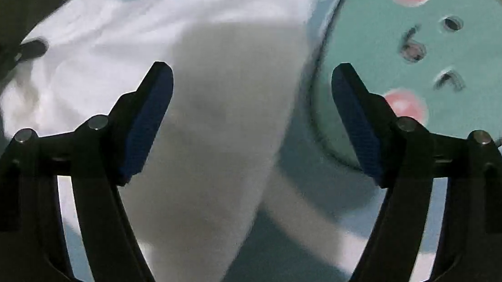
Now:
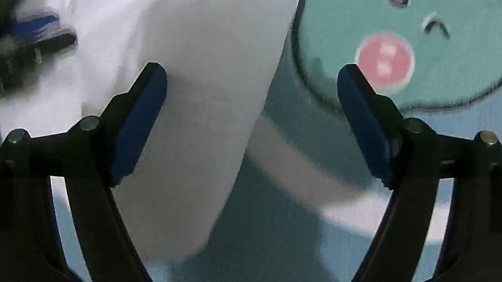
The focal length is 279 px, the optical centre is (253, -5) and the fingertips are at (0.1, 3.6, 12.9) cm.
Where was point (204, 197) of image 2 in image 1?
[218, 228]
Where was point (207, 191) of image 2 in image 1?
[222, 223]
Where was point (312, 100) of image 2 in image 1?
[327, 158]
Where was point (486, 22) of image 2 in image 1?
[500, 71]
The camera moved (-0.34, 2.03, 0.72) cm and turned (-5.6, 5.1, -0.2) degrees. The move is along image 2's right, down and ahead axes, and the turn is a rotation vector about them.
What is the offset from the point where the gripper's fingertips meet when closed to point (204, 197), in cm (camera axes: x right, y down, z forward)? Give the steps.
Match in image 1: (218, 228)
Lens distortion: too large to triangulate
Depth by eye ≈ 11.2 cm
Right of the camera ≈ -2.5 cm
Down from the camera ≈ 10.2 cm
Offset = (right, down, depth) − fingertips = (-2.5, 10.2, 11.2) − (0.1, 3.6, 12.9) = (-2.6, 6.6, -1.7) cm
Between the fingers? no
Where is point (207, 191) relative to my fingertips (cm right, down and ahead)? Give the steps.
Match in image 1: (222, 223)
Lens distortion: too large to triangulate
Depth by eye ≈ 11.4 cm
Right of the camera ≈ -2.3 cm
Down from the camera ≈ 9.9 cm
Offset = (right, down, depth) − fingertips = (-2.3, 9.9, 11.4) − (0.1, 3.6, 12.9) = (-2.4, 6.3, -1.5) cm
Between the fingers? no
